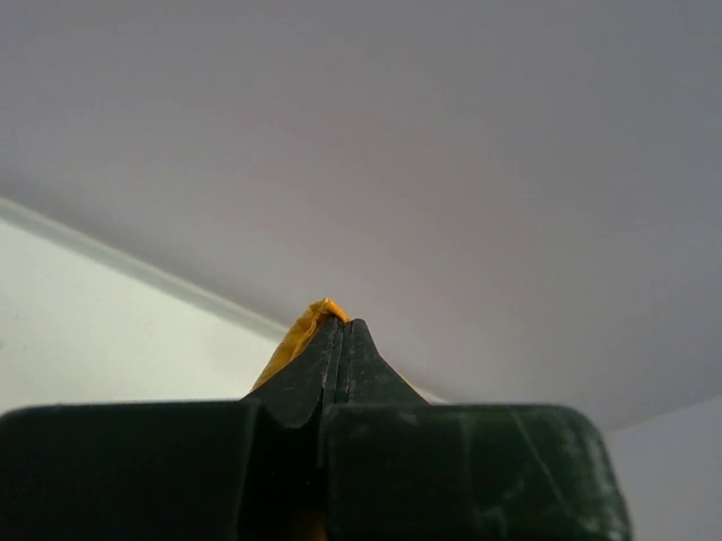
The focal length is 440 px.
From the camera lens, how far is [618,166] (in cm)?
46.6

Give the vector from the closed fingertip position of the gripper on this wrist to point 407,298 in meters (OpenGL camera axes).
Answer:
(0.067, -0.014, -0.473)

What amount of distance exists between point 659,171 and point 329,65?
0.36 metres

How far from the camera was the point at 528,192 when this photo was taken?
492 mm

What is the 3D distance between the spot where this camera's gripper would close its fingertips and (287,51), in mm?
332

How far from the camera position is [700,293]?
59.5cm

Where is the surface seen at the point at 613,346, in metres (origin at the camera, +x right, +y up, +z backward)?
(0.389, -0.109, -0.684)

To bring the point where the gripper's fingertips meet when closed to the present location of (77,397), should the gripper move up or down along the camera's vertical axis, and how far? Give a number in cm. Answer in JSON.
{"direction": "down", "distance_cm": 10.6}

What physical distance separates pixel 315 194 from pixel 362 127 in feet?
0.32

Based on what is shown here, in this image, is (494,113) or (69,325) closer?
(494,113)

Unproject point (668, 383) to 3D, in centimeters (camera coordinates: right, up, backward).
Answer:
(52.3, -18.4, -75.1)

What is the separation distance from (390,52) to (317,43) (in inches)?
2.57

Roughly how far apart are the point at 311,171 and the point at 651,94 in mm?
340

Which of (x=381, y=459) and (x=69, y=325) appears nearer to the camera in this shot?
(x=381, y=459)

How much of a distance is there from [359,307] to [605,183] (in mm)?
346

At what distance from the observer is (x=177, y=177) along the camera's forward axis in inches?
19.32

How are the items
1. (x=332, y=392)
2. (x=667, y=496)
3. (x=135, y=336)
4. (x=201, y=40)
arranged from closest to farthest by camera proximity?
1. (x=332, y=392)
2. (x=201, y=40)
3. (x=135, y=336)
4. (x=667, y=496)

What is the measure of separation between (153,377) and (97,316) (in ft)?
0.31

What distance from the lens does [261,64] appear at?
0.40 m

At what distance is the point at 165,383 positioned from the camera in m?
0.51

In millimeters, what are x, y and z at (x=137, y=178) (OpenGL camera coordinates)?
(-256, 111, -493)

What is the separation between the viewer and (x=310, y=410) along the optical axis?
0.239 ft

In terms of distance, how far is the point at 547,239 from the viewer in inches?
21.22

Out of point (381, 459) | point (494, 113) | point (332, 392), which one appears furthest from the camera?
point (494, 113)

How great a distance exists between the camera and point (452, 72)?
1.320 ft

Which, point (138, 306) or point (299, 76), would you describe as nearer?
point (299, 76)

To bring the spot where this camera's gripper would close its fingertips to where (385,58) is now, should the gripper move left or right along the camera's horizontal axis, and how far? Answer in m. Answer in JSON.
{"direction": "right", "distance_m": 0.025}
